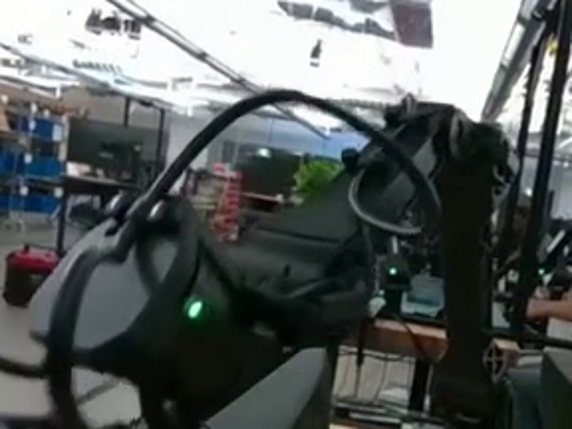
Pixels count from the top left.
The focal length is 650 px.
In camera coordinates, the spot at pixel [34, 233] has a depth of 587 centimeters.
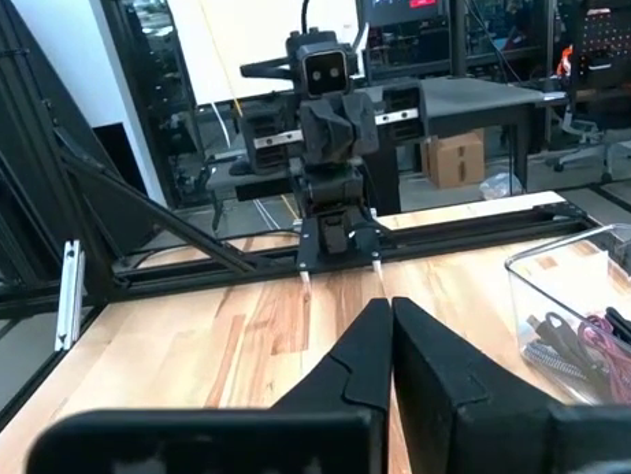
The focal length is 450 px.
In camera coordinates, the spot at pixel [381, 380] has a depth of 6 centimeters.
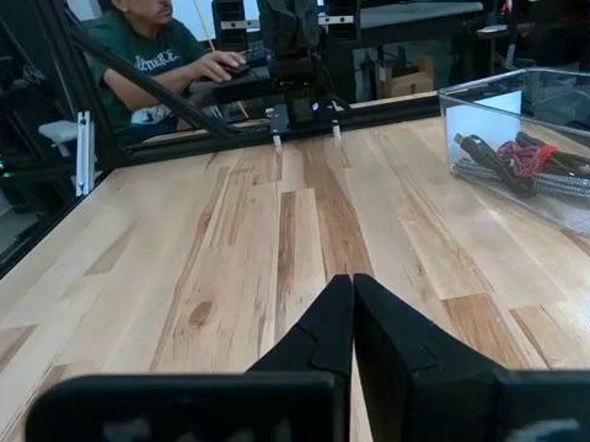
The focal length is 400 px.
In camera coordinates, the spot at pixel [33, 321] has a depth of 38 centimeters.
